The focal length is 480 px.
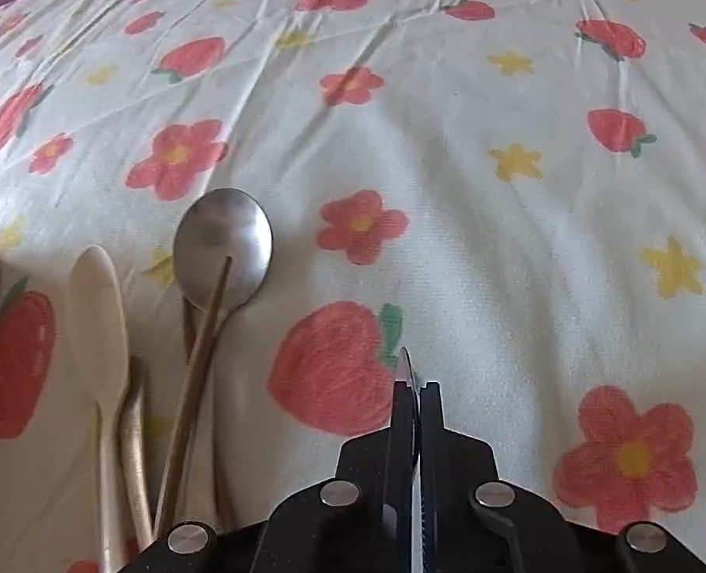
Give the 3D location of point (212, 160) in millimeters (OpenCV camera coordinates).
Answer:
(-70, -61, 226)

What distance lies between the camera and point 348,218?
19.7cm

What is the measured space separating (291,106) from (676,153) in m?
0.20

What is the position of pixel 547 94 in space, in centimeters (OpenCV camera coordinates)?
(10.0, -10.2, 22.4)

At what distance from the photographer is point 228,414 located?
16.3 centimetres

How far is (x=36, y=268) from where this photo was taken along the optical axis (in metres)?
0.21

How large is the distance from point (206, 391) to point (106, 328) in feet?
0.15

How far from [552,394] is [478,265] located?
57 millimetres

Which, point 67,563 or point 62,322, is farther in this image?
point 62,322

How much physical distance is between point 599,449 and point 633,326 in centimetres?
5.0

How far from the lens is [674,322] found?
0.509 feet

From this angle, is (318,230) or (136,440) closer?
(136,440)

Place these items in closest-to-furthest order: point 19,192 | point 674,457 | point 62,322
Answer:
point 674,457, point 62,322, point 19,192

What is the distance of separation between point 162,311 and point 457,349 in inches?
4.61

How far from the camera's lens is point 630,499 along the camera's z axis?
0.419 ft

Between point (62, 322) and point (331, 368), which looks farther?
point (62, 322)

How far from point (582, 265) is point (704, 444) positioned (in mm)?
85

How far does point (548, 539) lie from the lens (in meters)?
0.06

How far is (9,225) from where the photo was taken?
0.758 feet

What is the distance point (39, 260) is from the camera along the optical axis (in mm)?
213

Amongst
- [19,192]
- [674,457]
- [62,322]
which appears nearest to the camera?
[674,457]

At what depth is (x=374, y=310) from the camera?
0.17 metres

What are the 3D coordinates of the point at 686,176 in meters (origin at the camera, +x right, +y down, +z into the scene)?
(0.159, -0.054, 0.188)
